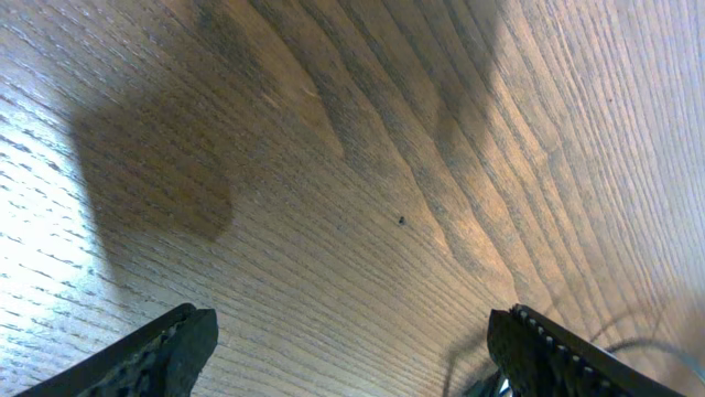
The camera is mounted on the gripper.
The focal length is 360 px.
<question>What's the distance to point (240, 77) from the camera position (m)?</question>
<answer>Estimated at 0.105 meters.</answer>
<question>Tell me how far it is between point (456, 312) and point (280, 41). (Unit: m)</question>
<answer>Around 0.151 meters.</answer>
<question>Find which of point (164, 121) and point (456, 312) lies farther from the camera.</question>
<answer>Looks like point (456, 312).</answer>
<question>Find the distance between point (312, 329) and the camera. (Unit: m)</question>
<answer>The depth is 0.145 meters.</answer>
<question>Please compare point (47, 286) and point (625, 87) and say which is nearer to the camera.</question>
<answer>Pretty sure it's point (47, 286).</answer>
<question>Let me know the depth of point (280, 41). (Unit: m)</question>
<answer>Looks like 0.106 meters.</answer>
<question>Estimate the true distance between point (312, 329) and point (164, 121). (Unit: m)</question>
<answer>0.095 meters or so.</answer>
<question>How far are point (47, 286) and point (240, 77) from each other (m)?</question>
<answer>My estimate is 0.079 meters.</answer>
